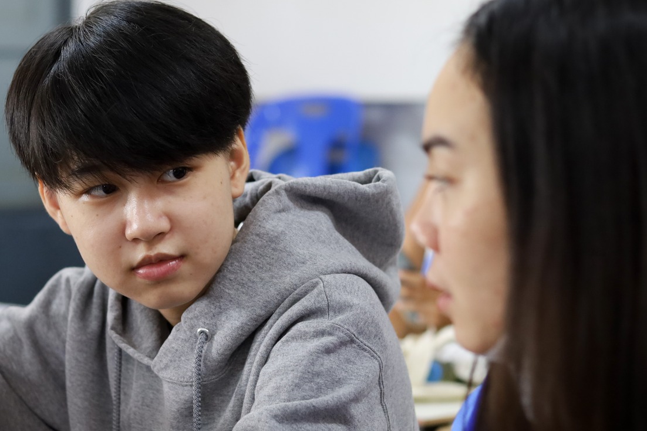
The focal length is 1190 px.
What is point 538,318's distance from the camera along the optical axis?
621 mm

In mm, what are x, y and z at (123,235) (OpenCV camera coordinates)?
(-177, 18, 1041)

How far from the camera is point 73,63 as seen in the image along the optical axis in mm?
1045

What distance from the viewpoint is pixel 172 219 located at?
3.43ft

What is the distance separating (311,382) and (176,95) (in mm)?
278

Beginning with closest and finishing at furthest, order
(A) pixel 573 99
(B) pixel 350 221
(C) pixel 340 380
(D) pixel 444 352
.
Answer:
(A) pixel 573 99 < (C) pixel 340 380 < (B) pixel 350 221 < (D) pixel 444 352

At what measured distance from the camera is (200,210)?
106 centimetres

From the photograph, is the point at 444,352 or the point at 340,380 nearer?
the point at 340,380

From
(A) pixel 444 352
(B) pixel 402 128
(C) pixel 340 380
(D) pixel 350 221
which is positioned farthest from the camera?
(B) pixel 402 128

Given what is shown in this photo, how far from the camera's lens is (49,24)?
4756 mm

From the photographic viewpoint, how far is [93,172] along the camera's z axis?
103cm

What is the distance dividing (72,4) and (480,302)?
14.3 feet

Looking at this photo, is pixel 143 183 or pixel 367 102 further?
pixel 367 102

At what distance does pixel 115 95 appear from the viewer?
1.02 meters

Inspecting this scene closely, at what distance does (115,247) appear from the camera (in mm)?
1043

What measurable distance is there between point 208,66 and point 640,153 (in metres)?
0.55

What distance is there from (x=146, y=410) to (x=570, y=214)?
66 cm

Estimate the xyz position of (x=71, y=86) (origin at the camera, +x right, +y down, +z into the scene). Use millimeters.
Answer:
(-221, -113, 1035)

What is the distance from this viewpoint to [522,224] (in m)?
0.63

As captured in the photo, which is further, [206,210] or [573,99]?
[206,210]

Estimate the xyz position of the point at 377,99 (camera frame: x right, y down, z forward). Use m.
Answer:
(0.17, -0.37, 3.82)

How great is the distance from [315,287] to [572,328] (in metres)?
0.46

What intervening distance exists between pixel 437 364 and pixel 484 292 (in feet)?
6.15
